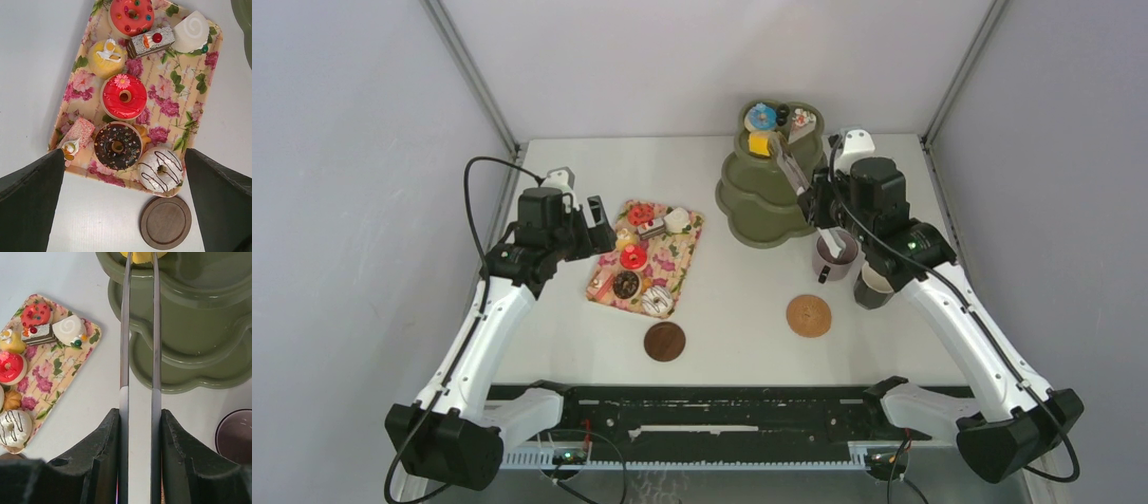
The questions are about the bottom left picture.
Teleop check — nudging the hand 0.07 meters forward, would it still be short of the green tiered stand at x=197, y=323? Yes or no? yes
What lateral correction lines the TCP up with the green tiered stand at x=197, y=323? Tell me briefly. 0.070 meters to the right, more or less.
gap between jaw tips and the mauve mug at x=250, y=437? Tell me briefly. It measures 0.311 meters.
